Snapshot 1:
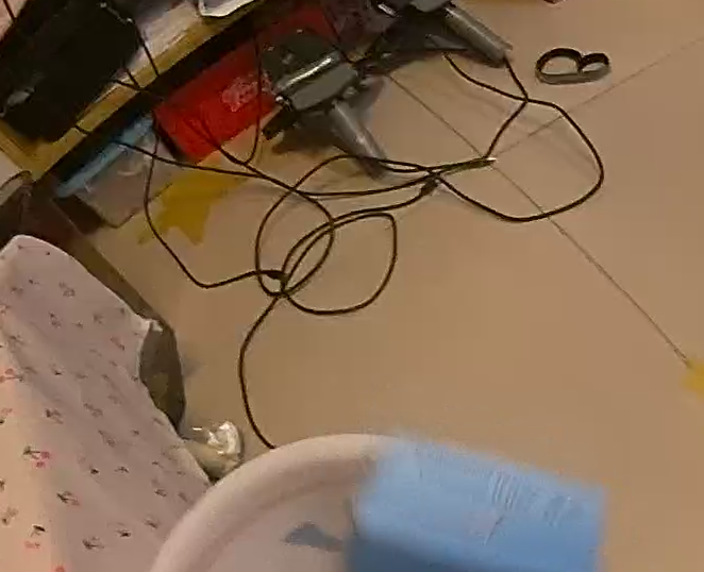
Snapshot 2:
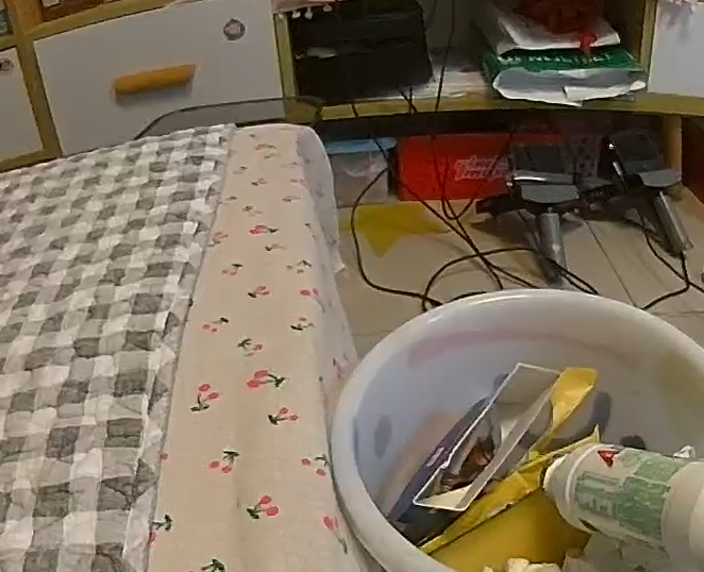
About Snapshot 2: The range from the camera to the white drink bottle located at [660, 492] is 186 millimeters.
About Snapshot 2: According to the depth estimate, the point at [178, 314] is 338 millimeters from the camera.
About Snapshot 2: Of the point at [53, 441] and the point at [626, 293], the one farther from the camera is the point at [626, 293].
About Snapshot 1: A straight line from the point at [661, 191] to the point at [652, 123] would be 104 millimeters long.
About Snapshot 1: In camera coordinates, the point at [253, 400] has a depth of 664 millimeters.
